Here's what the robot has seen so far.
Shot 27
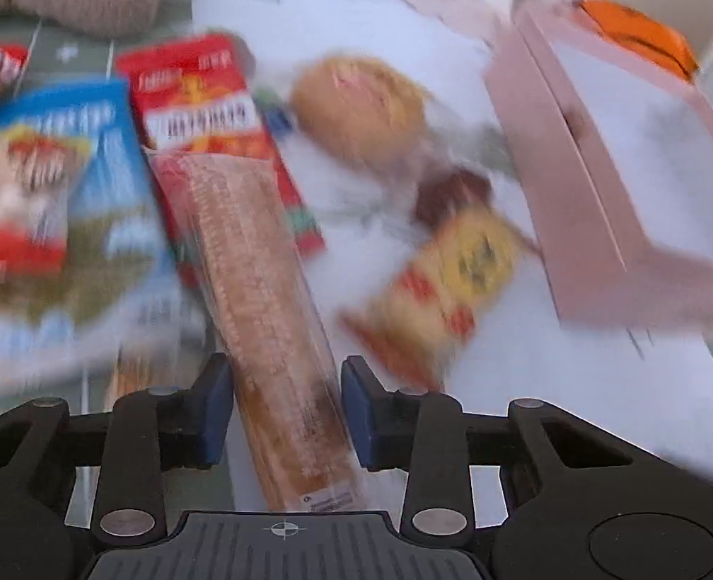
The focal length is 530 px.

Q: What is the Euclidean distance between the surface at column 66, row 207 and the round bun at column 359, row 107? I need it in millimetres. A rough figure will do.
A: 143 mm
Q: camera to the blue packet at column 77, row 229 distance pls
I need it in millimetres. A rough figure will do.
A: 179 mm
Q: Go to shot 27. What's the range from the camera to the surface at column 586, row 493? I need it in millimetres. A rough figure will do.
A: 68 mm
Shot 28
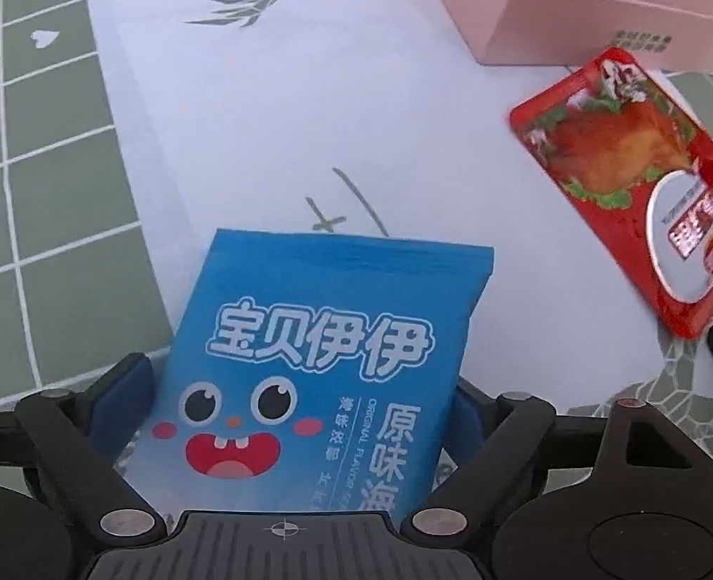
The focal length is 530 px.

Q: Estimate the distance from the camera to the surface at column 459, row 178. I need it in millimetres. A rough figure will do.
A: 208 mm
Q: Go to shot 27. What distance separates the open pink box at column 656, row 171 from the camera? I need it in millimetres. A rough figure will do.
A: 384 mm
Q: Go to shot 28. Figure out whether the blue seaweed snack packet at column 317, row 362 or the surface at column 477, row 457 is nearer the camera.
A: the surface at column 477, row 457
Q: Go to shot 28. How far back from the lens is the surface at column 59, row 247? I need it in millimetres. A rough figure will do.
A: 169 mm
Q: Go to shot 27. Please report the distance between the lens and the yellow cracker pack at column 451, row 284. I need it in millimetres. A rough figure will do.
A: 218 mm
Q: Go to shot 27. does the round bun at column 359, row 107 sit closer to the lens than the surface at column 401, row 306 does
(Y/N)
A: N
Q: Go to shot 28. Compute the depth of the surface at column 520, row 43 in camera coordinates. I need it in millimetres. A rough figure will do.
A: 226 mm
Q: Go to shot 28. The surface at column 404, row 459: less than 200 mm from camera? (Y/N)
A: Y
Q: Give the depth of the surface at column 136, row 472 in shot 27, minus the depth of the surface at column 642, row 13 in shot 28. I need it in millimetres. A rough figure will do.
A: -145 mm
